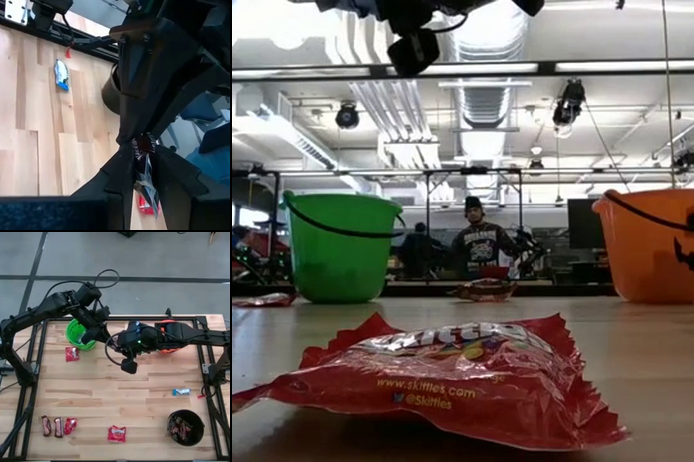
Straight-line range from the fingertips to the bar located at (144, 172): 1.8 centimeters.
